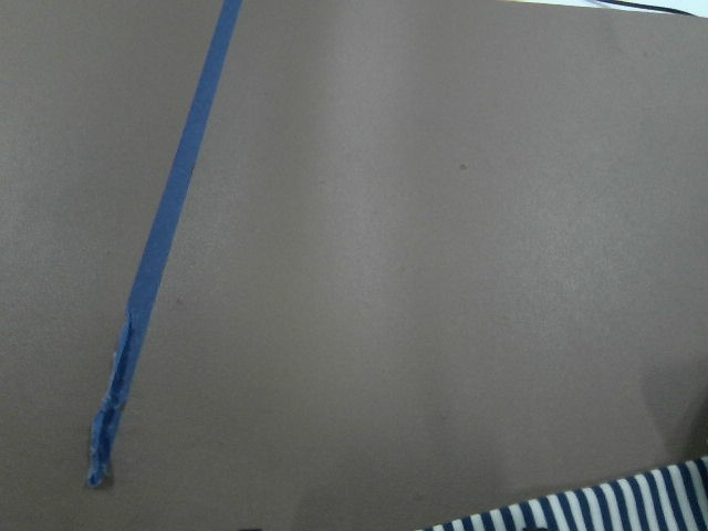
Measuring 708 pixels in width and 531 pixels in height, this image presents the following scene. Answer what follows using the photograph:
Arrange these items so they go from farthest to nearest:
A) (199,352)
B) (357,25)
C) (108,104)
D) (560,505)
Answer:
(357,25) → (108,104) → (199,352) → (560,505)

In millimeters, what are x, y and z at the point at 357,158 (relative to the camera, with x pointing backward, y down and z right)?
(-227, -49, 1)

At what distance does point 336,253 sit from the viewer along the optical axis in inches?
8.07

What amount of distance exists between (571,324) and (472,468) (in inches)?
2.61

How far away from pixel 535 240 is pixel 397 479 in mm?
109

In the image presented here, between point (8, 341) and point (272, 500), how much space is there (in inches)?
4.42

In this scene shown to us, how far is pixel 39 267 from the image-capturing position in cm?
20.0

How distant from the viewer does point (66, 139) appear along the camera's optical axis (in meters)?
0.23

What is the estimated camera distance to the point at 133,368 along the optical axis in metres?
0.18

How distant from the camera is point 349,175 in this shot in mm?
223

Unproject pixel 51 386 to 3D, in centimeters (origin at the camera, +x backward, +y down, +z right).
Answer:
(-17.8, 4.1, -10.5)

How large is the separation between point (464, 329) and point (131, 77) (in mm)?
196

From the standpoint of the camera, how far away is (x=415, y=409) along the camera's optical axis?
0.581 ft

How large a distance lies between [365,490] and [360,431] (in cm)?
1.8

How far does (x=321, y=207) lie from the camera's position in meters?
0.21

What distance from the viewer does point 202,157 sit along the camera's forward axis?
226 mm

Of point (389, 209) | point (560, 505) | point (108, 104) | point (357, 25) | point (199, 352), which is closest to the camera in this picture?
point (560, 505)

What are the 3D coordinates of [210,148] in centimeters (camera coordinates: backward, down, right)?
(-22.8, -5.3, -6.4)

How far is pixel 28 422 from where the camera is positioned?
17.2 centimetres

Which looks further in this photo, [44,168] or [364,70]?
[364,70]

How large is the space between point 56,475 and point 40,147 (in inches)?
5.58

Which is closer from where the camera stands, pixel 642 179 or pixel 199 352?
pixel 199 352

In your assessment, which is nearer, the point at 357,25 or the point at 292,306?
the point at 292,306
